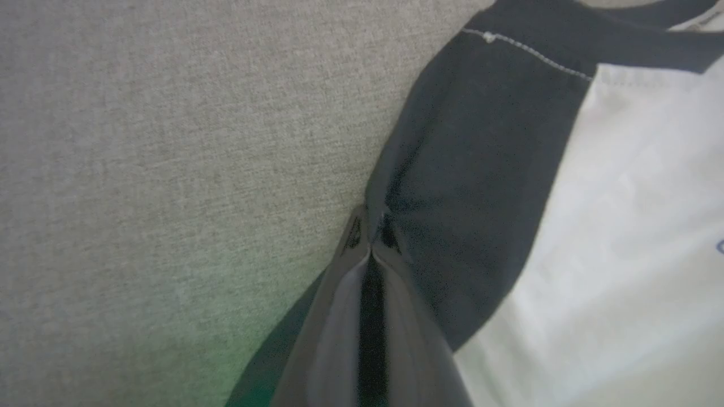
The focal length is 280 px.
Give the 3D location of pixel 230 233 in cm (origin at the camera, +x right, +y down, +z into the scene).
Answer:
(-4.7, 1.4, 10.0)

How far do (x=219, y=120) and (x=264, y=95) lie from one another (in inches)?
0.77

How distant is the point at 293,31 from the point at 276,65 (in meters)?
0.016

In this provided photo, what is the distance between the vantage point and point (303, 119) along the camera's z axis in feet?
0.344

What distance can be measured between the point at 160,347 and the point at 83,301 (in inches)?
1.38

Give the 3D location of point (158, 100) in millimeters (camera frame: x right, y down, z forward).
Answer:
(-79, -36, 107)

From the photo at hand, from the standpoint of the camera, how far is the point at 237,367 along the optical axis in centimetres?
9.6

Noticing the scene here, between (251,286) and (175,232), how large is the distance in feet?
0.113

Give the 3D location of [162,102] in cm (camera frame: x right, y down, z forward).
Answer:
(-7.7, -3.5, 10.7)

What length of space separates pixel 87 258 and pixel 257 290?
0.066 metres

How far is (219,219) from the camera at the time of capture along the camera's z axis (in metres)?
0.101

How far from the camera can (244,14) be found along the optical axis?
0.111 m

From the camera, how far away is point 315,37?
0.109 m

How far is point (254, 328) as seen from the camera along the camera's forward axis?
0.318 ft

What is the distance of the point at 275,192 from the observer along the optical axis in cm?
10.2

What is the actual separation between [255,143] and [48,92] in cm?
9.4

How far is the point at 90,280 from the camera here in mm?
99

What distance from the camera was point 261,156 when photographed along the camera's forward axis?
0.339 feet
